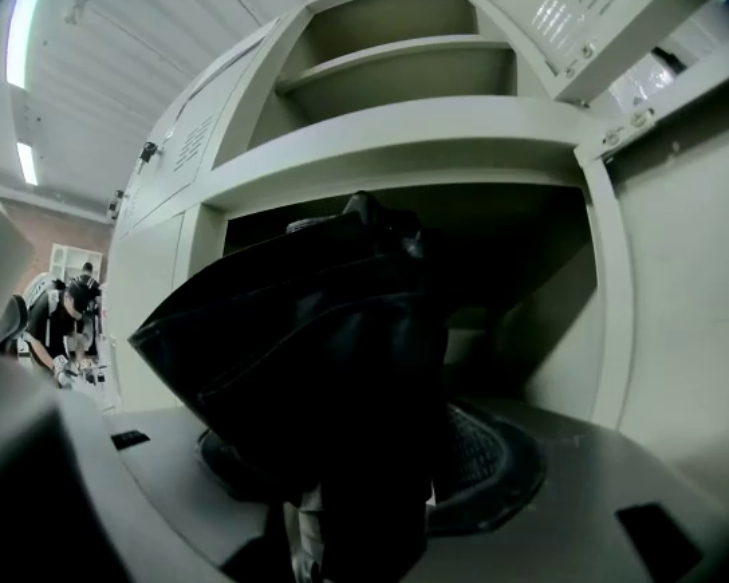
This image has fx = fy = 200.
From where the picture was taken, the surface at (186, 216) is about 5.3 inches away.
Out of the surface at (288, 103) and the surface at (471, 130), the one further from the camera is the surface at (288, 103).
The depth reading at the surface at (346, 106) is 9.5 inches.
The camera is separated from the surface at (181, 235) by 5.3 inches.
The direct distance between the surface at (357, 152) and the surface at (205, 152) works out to 6.9 inches.
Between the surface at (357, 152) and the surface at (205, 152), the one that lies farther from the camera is the surface at (205, 152).
